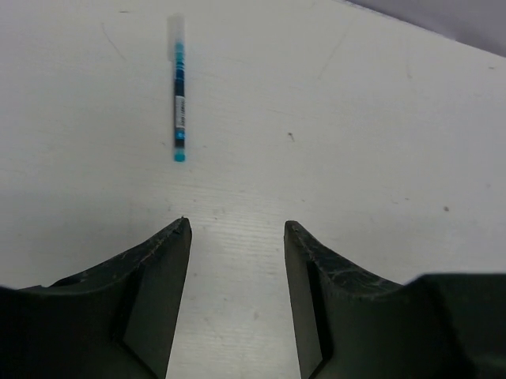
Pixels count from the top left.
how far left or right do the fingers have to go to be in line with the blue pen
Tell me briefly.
Just about 6.3 cm left.
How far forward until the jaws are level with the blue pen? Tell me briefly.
Estimated 23.8 cm.
